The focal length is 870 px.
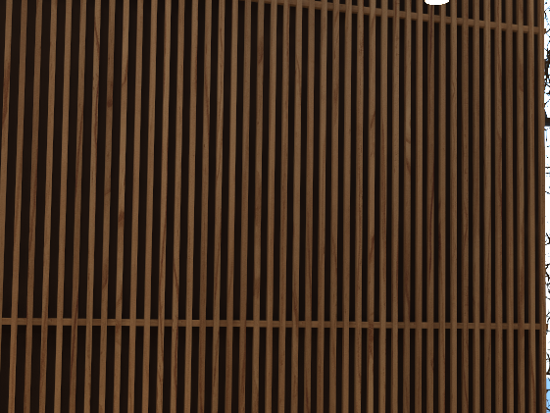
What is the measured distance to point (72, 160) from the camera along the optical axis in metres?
4.84

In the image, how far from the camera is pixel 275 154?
5.17m

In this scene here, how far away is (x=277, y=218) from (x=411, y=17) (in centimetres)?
153

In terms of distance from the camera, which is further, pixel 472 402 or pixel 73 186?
pixel 472 402

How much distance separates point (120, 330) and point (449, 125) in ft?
7.92

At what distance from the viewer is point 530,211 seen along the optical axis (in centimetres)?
556

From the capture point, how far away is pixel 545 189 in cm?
615

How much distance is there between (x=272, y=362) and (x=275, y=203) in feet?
3.06

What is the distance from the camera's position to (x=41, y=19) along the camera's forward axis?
4832 millimetres

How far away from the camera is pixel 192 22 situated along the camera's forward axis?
5068mm

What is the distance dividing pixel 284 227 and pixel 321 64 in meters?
1.01

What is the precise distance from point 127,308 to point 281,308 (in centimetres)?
88

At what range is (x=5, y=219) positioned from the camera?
4704mm

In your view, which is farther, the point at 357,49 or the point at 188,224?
the point at 357,49

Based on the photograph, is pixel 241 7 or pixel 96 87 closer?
pixel 96 87

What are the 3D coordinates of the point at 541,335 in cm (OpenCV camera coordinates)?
(169, 82, 549)

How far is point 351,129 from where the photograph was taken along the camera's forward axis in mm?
5330

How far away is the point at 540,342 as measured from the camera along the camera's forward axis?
5493mm

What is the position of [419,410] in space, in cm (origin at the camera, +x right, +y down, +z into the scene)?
(87, 123, 519)

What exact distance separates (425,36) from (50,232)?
8.57 feet

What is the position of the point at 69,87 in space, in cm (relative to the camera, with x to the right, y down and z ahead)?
(-113, -65, 483)
